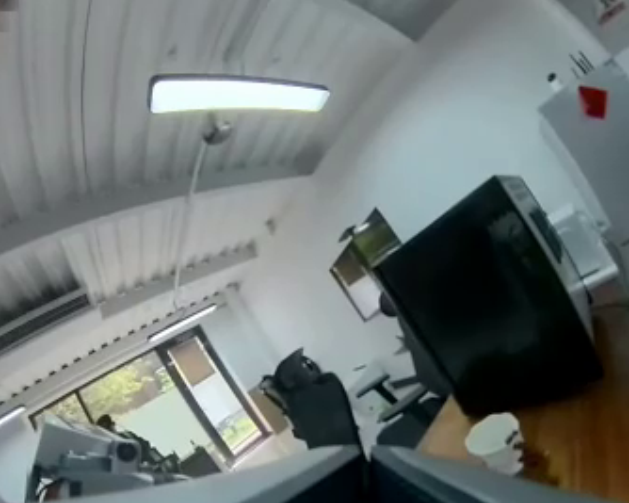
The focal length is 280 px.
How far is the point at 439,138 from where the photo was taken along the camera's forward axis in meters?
2.16

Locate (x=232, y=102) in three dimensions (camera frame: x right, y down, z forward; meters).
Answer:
(-0.483, -0.868, 1.625)

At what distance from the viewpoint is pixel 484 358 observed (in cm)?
53.1

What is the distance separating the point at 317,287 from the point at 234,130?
82.74 inches

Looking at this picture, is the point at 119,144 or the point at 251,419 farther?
the point at 251,419

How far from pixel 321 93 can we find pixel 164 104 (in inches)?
40.69

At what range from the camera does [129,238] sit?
269.7 cm

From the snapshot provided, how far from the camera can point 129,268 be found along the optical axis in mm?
3087

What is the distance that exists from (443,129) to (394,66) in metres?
0.75

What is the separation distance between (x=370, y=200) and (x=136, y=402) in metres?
4.60

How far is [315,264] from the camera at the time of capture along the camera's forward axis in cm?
364.4

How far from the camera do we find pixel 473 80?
1853 mm

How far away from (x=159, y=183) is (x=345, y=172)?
174.5 cm

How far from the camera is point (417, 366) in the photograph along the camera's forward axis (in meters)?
1.45

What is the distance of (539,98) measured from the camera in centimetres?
153.3

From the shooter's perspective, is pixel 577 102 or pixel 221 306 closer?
pixel 577 102

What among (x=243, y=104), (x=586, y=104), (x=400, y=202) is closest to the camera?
(x=586, y=104)

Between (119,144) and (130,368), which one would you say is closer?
(119,144)

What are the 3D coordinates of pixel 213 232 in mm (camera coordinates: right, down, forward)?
(-1276, -259, 3639)

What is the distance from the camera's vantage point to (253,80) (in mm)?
1580

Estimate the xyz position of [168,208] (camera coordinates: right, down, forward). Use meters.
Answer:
(-1.408, -0.450, 2.717)

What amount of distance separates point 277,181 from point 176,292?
6.991 feet

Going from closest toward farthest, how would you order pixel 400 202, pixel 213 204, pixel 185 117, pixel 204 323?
1. pixel 185 117
2. pixel 400 202
3. pixel 213 204
4. pixel 204 323
